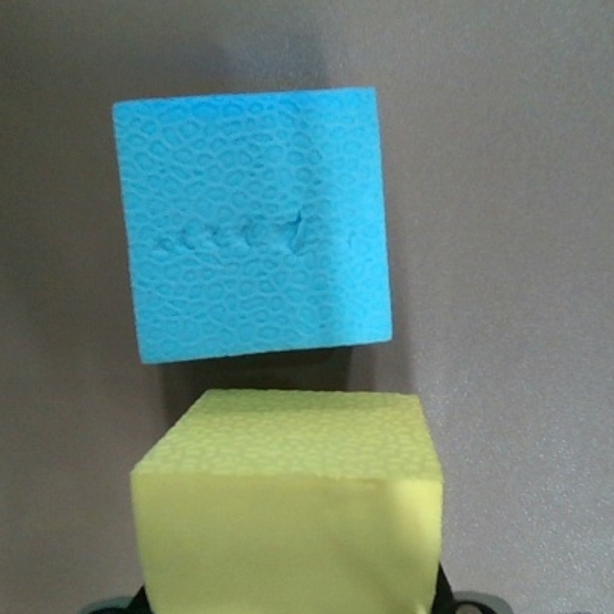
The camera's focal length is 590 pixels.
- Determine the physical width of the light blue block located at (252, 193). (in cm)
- ~5.9 cm
